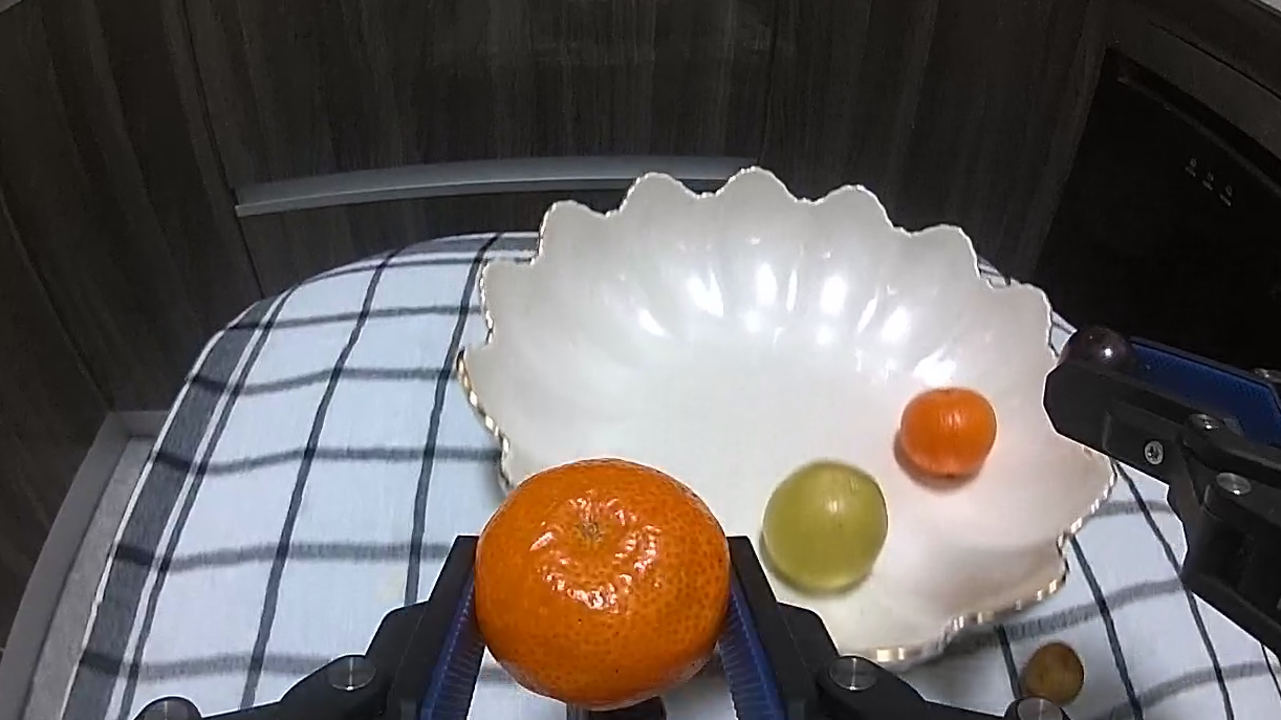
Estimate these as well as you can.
Input: If the camera's far clipping plane were pulled steadily inward, which of the small mandarin at <949, 426> or the big mandarin at <599, 563> would get clipped first?
Output: The small mandarin
Input: After turning this image a quarter turn clockwise, is the big mandarin at <599, 563> below or above the small mandarin at <949, 426>?
Output: Above
Input: If the photo is rotated 180 degrees, on which side of the big mandarin at <599, 563> does the small mandarin at <949, 426> appear, right or left?
Output: Left
